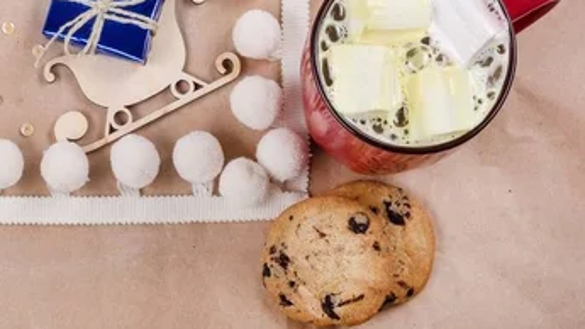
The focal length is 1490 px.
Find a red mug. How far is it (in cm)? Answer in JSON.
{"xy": [394, 155], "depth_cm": 63.8}
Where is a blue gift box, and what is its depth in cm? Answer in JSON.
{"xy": [112, 21], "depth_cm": 71.3}
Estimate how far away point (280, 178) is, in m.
0.712
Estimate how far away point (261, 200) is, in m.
0.715
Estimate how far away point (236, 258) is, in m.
0.721
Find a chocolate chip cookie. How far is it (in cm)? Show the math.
Location: (328, 262)
Endpoints: (272, 226), (384, 297)
Size in the image = √((384 − 272)² + (297 − 226)²) = 133 px
Physical size ≈ 6.0 cm
Distance from the camera = focal length × physical size / size in the image = 1490 × 6.0 / 133 = 67.2 cm
